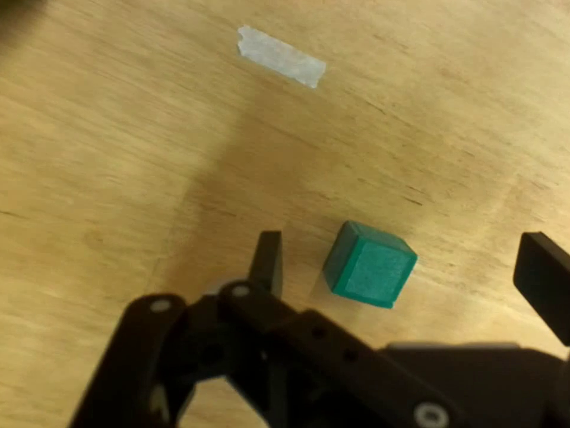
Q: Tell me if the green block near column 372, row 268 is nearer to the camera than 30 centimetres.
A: Yes
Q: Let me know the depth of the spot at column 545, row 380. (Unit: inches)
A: It's about 3.3 inches away.
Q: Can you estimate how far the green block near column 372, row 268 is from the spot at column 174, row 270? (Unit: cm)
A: approx 10.1 centimetres
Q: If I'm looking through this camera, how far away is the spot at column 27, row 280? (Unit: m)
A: Looks like 0.223 metres.
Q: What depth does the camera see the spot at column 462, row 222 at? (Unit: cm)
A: Roughly 23.7 centimetres.
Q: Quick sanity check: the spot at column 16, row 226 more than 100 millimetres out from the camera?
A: Yes
